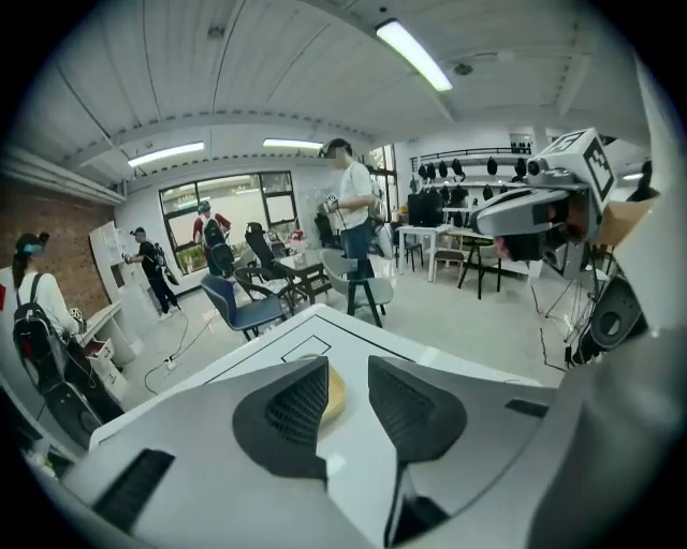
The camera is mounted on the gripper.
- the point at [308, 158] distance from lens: 162.3 in.
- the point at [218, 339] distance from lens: 61.4 in.
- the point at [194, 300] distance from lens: 103.1 in.
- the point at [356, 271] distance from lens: 62.6 in.
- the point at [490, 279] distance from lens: 80.3 in.
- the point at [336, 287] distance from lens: 47.2 in.
